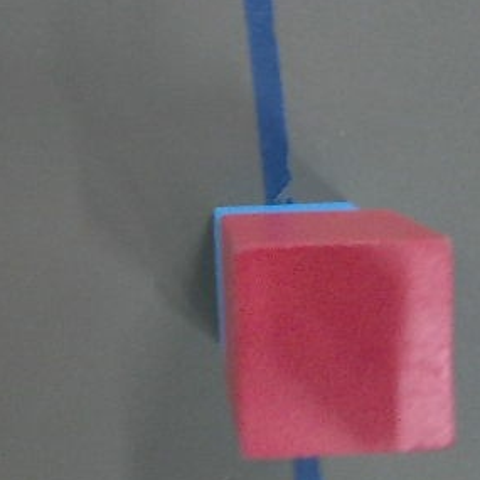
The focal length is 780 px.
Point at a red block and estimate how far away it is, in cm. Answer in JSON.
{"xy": [339, 295], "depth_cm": 17.2}
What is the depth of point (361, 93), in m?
0.271
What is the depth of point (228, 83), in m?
0.269
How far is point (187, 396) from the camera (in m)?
0.274
